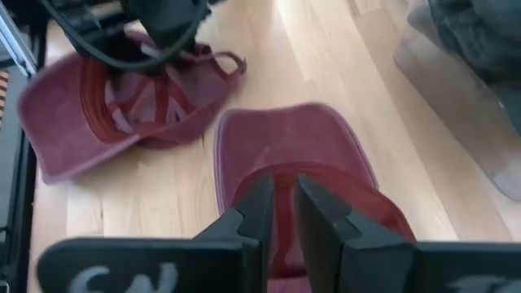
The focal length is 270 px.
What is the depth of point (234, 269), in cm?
3.5
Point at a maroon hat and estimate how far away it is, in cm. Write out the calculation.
Pixel: (91, 113)
Endpoints: (25, 129), (244, 63)
Apparent size = √((244 - 25)² + (129 - 63)²) = 229 px
Physical size ≈ 30.0 cm
Distance = focal length · physical size / apparent size = 270 · 30.0 / 229 = 35.4 cm
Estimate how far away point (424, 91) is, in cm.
32.7
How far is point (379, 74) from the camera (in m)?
0.343
